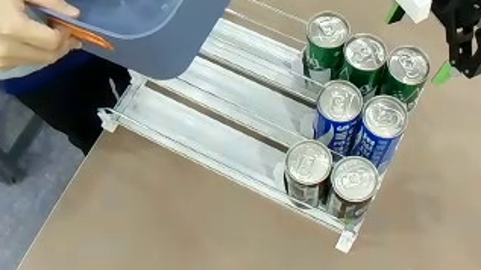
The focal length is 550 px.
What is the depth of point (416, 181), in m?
0.699
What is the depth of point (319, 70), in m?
0.683
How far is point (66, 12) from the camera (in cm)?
49.0
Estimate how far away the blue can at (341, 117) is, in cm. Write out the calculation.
Real span ≈ 4.9 cm
Edges: (315, 114), (359, 120)
Span in pixels = √((359 - 315)² + (120 - 114)²) = 44 px
Distance = focal length × real span / span in pixels = 550 × 4.9 / 44 = 61.2 cm
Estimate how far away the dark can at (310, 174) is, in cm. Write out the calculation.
Real span ≈ 4.7 cm
Edges: (286, 174), (330, 174)
Span in pixels = 330 - 286 = 44 px
Distance = focal length × real span / span in pixels = 550 × 4.7 / 44 = 58.8 cm
